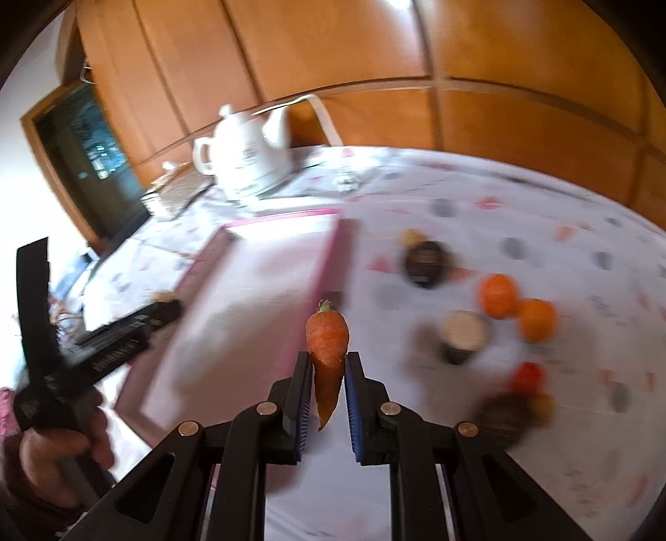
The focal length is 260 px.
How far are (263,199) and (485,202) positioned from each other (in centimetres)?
36.9

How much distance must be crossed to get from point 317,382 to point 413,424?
5.3 centimetres

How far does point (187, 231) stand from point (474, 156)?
1.855ft

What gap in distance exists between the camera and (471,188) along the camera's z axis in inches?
12.17

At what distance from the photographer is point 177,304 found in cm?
20.0

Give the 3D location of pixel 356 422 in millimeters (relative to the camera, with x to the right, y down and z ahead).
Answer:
(9, 42, 73)

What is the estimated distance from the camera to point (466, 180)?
1.057ft

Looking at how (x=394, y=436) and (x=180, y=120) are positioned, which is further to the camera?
(x=180, y=120)

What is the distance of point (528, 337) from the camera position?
0.159m

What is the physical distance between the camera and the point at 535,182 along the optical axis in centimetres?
28.1

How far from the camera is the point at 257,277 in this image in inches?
11.39

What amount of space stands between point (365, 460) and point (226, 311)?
0.238 meters

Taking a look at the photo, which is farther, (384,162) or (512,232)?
(384,162)

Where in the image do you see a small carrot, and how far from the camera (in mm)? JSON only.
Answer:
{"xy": [327, 337], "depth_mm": 111}

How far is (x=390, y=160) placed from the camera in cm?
39.4

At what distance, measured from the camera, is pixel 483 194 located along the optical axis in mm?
296

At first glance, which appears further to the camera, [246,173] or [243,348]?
[246,173]

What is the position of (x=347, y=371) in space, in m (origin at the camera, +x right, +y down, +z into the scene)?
(0.008, 0.033, 0.100)

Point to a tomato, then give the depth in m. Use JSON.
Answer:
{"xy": [527, 374], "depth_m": 0.132}
